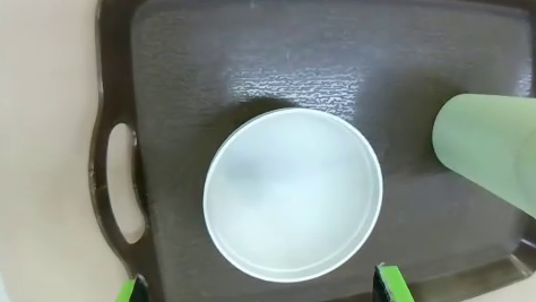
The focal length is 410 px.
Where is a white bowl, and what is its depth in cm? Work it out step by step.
Location: (292, 196)
Opposite edges: (204, 195), (381, 195)
Size in pixels = 381 − 204 = 177 px
Real size ≈ 11.6 cm
Distance = focal length × real size / size in pixels = 410 × 11.6 / 177 = 26.9 cm
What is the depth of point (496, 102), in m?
0.265
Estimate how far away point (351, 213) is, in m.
0.285
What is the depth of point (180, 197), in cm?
29.2
